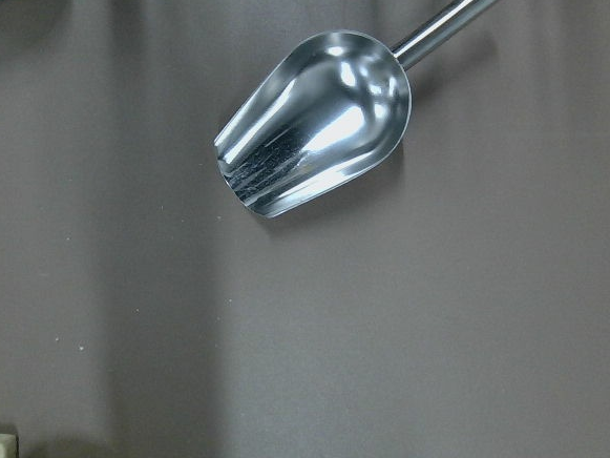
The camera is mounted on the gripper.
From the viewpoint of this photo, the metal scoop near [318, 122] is 0.345 meters away.
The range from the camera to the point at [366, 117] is 0.344 meters.
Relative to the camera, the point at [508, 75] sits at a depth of 0.366 meters.
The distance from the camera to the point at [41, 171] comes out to 0.368 meters.
